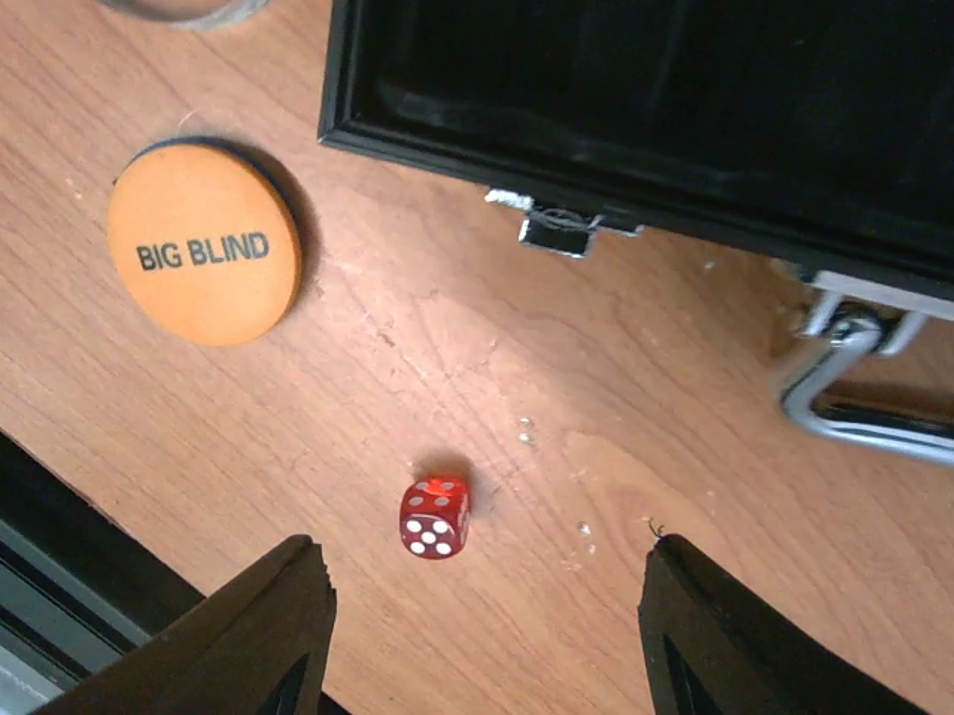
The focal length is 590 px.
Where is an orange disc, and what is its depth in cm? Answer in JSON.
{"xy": [203, 243], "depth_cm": 13.7}
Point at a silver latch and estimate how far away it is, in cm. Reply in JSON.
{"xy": [559, 227], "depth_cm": 10.1}
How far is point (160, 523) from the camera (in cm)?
18.3
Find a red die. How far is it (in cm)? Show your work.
Location: (434, 516)
Endpoints: (435, 475), (435, 559)
Apparent size = 559 - 475 = 84 px
Actual size ≈ 2.1 cm
Distance = focal length × actual size / apparent size = 590 × 2.1 / 84 = 14.8 cm
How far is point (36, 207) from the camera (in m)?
0.15
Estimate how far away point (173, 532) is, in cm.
18.4
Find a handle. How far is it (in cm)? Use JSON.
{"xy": [880, 431], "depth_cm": 12.8}
